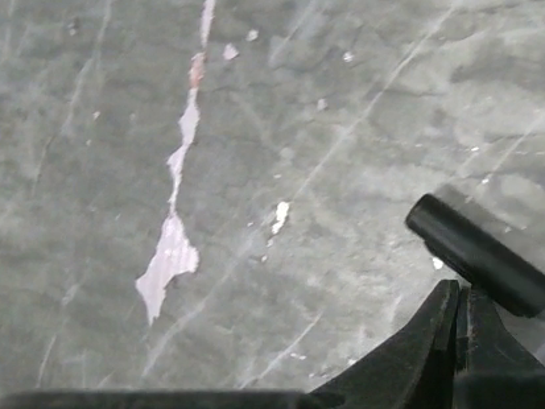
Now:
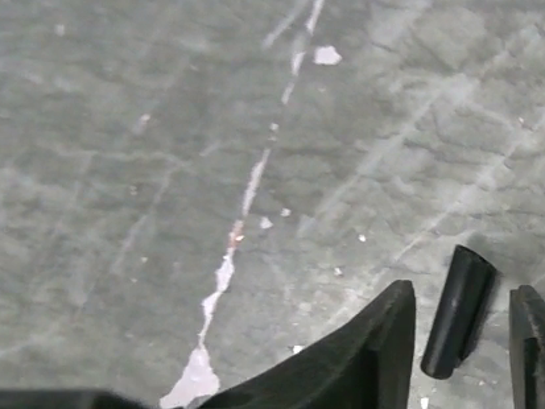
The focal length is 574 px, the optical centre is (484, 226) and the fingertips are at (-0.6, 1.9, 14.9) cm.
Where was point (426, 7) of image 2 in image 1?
out of view
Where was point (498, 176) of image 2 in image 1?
out of view
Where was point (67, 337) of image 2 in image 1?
[26, 217]
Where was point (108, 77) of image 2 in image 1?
out of view
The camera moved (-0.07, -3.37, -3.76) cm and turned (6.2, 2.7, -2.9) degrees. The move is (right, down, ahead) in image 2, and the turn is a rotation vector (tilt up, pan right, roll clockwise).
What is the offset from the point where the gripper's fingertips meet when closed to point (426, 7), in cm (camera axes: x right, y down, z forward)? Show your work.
In image 1: out of view, so can't triangulate
Depth by eye ≈ 17.7 cm
Right of the camera = (x - centre x) × depth / focal length = (426 - 484) × 17.7 / 574 = -1.8 cm
Down from the camera = (y - centre y) × depth / focal length = (7 - 226) × 17.7 / 574 = -6.8 cm
From the fingertips = (right, down, depth) - fingertips = (-1.8, -6.8, 17.7) - (-0.6, 1.9, 14.9) = (-1.2, -8.7, 2.8) cm
Between the fingers? no
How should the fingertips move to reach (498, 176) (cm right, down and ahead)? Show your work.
In image 1: out of view, so can't triangulate
Depth by eye ≈ 17.7 cm
Right of the camera = (x - centre x) × depth / focal length = (498 - 484) × 17.7 / 574 = 0.4 cm
Down from the camera = (y - centre y) × depth / focal length = (176 - 226) × 17.7 / 574 = -1.5 cm
From the fingertips = (right, down, depth) - fingertips = (0.4, -1.5, 17.7) - (-0.6, 1.9, 14.9) = (1.0, -3.4, 2.8) cm
Between the fingers? no
